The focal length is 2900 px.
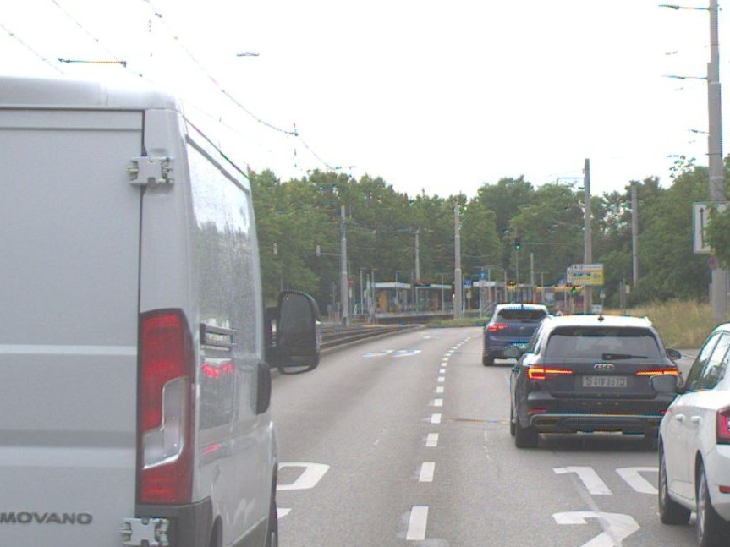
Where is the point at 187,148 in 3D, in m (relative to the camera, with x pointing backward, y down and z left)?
(-8.69, -0.37, 0.53)

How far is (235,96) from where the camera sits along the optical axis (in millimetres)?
8260

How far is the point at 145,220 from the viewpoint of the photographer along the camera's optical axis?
826 cm

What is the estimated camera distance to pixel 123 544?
8211mm

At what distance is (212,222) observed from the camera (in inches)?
367

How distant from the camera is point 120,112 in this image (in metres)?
8.32

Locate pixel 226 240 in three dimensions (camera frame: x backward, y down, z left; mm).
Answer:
(-9740, -110, 466)

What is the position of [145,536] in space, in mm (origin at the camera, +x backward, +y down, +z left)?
(-8145, 735, 617)

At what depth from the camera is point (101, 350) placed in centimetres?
828

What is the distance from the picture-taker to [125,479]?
8259 mm

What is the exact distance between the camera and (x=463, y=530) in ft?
61.8

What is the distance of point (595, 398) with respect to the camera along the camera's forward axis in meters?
29.4
